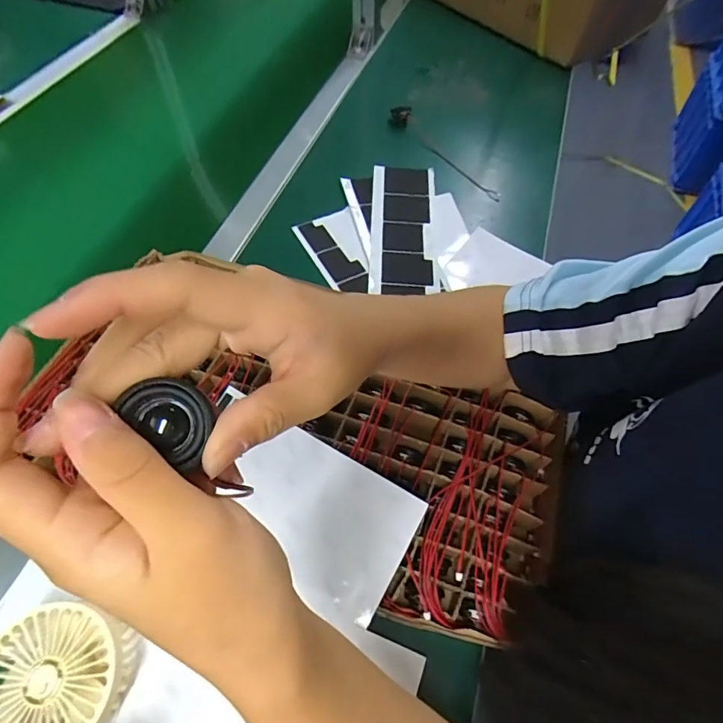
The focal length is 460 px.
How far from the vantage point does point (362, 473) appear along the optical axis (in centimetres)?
34.5

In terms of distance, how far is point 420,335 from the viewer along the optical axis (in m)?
0.253

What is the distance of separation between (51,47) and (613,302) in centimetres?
110.1

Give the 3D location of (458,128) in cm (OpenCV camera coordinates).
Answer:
(15.6, -37.5, 74.1)

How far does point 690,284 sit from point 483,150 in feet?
1.845

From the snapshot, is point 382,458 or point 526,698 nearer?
point 526,698

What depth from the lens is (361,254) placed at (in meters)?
0.546

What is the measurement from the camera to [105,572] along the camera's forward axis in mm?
129

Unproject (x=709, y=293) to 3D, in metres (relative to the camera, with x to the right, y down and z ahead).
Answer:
(0.186, -0.036, 0.242)

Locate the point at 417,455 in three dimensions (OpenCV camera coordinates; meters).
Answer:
(0.047, 0.079, 0.387)

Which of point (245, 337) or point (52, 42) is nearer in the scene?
point (245, 337)

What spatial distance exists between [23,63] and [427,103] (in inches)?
30.01

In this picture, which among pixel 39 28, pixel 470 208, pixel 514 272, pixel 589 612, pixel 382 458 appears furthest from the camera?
pixel 39 28

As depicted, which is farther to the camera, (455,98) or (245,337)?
(455,98)

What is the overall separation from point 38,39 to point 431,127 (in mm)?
766

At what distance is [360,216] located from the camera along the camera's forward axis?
1.900 feet

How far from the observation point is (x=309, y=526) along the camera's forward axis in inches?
12.98

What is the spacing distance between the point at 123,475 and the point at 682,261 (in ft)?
0.964

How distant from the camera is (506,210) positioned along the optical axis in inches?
24.99

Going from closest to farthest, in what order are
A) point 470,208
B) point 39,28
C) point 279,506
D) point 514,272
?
1. point 279,506
2. point 514,272
3. point 470,208
4. point 39,28

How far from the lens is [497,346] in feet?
1.065

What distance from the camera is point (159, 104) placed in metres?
1.032
